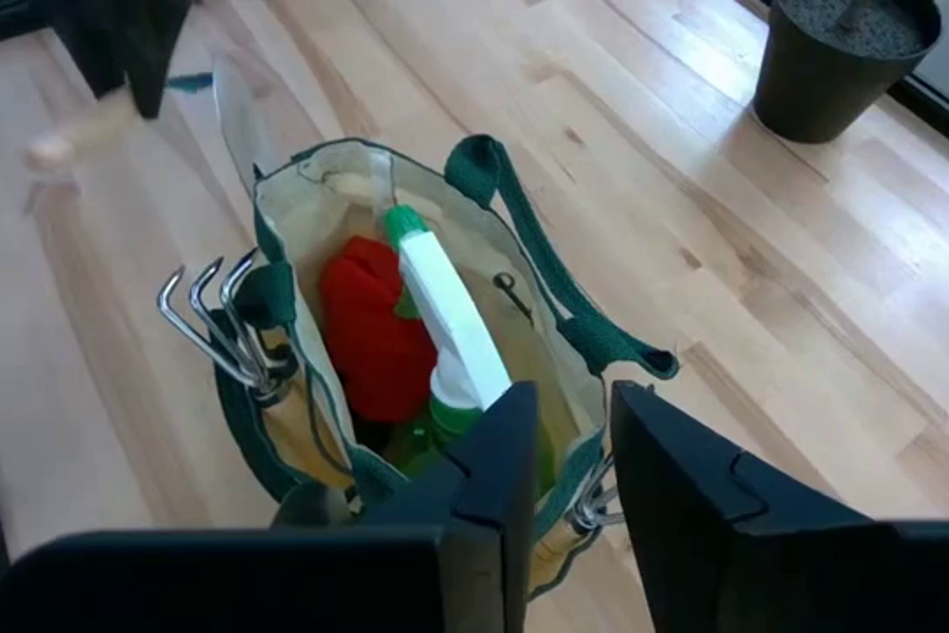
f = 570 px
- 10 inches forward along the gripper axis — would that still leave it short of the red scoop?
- No.
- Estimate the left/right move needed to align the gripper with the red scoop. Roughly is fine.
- From here, 4 inches left.
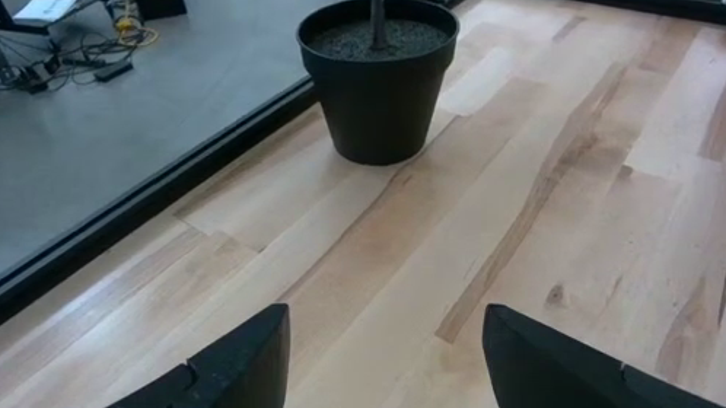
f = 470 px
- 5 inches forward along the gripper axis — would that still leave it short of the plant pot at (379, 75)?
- Yes.
